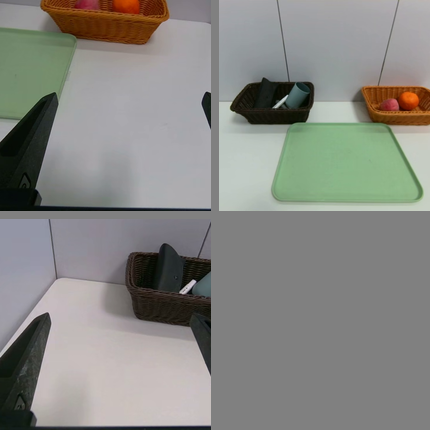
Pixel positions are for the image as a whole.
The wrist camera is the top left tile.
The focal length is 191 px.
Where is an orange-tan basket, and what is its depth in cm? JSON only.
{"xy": [105, 27], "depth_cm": 45.1}
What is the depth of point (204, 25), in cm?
59.5
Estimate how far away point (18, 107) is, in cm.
34.0
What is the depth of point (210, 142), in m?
0.322
